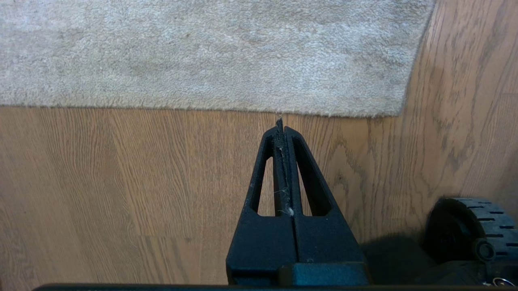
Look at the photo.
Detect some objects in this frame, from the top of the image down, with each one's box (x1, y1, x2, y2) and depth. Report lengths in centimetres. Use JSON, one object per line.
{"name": "beige rug", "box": [0, 0, 434, 116], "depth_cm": 37.6}
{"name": "black rubber wheel", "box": [422, 198, 518, 264], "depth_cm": 41.8}

